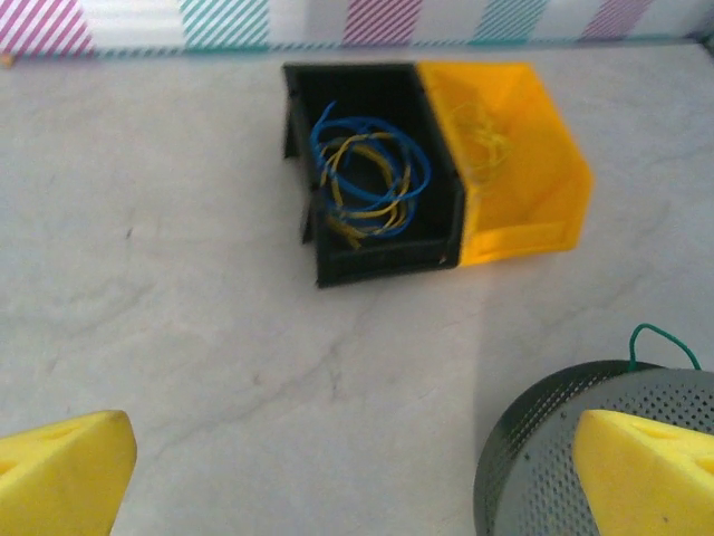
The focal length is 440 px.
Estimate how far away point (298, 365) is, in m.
0.333
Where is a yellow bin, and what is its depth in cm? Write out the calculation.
Location: (524, 172)
Edges: (492, 64), (533, 252)
Apparent size = √((533 − 492)² + (252 − 64)²) = 192 px
Actual size ≈ 18.1 cm
Distance from the camera = focal length × actual size / apparent size = 440 × 18.1 / 192 = 41.5 cm
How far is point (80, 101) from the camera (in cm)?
39.7
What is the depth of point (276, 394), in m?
0.321
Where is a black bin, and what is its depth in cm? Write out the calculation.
Location: (385, 92)
Edges: (357, 65), (389, 274)
Apparent size = √((389 − 357)² + (274 − 65)²) = 211 px
Actual size ≈ 17.9 cm
Distance from the camera = focal length × actual size / apparent size = 440 × 17.9 / 211 = 37.3 cm
